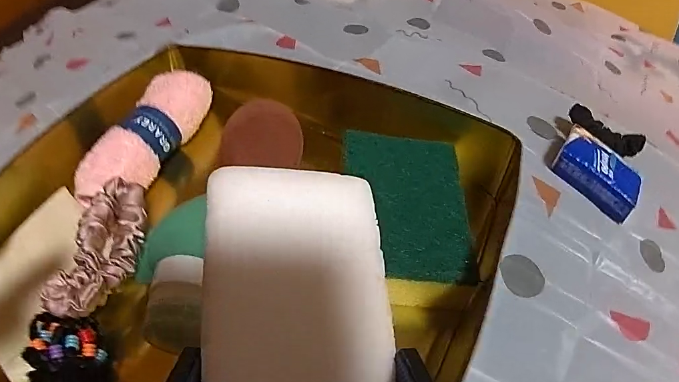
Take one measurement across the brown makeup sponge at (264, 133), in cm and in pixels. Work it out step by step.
Actual span ≈ 4.5 cm
Edges: (222, 132), (302, 134)
Apparent span = √((302 − 222)² + (134 − 132)²) = 80 px
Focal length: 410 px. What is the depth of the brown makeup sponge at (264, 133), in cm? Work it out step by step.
Depth = focal length × actual span / apparent span = 410 × 4.5 / 80 = 23.1 cm
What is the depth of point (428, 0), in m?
0.457
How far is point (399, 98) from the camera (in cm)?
24.0
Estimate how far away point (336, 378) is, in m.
0.106
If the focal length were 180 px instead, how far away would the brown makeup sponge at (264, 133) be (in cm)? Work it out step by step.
Depth = focal length × actual span / apparent span = 180 × 4.5 / 80 = 10.1 cm
